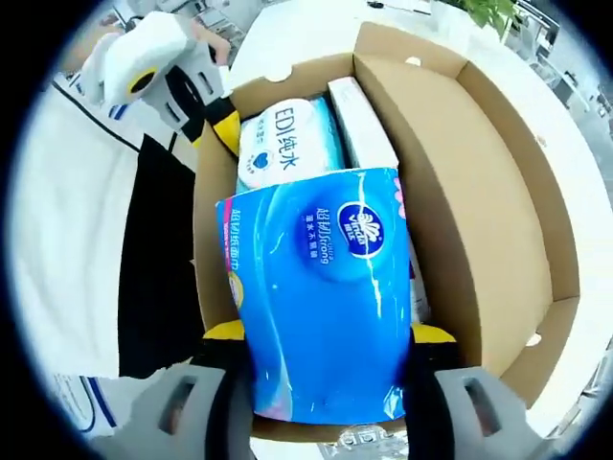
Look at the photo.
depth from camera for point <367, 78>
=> ~13.7 centimeters
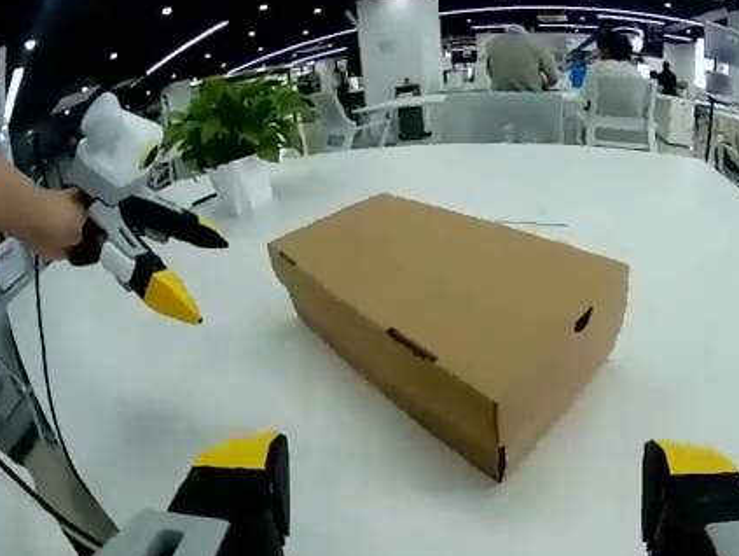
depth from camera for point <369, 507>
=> ~20.8 centimeters
